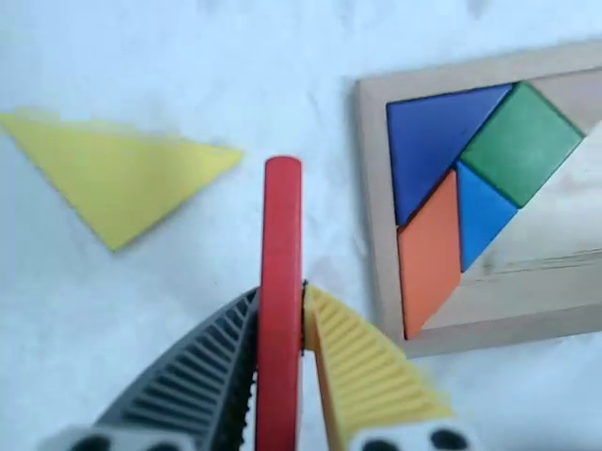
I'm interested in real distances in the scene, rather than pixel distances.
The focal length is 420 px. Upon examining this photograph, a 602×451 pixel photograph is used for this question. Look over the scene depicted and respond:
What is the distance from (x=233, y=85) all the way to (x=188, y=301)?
0.312 ft

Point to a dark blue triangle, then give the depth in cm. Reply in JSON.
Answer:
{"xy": [428, 141], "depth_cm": 17.0}

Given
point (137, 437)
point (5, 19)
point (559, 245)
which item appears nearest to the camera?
point (137, 437)

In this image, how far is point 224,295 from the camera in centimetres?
19.1

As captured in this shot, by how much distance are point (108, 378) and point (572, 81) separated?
23.8 centimetres

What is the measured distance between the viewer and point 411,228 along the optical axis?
7.14 inches

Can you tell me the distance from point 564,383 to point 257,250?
0.537ft

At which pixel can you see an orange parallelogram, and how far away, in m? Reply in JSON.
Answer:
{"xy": [432, 258], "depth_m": 0.186}

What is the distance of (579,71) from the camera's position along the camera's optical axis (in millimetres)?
166

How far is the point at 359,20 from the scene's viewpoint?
6.25 inches

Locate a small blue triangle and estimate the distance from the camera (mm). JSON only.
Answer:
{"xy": [482, 211], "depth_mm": 180}

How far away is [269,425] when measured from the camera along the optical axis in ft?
0.327

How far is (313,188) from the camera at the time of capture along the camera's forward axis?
178 mm

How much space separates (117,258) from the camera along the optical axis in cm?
18.5

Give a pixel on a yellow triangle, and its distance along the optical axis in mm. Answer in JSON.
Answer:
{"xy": [123, 173], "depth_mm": 171}

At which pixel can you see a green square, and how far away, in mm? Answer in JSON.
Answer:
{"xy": [522, 141], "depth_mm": 173}

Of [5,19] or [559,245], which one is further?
[559,245]

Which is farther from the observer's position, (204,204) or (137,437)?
(204,204)

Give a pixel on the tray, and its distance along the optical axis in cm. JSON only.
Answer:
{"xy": [372, 208], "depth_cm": 18.0}

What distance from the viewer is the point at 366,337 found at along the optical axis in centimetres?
10.5

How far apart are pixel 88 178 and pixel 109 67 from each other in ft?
0.143

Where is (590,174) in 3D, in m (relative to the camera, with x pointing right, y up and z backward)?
(0.121, 0.022, -0.178)

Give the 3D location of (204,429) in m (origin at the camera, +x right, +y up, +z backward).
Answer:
(-0.017, -0.036, -0.076)
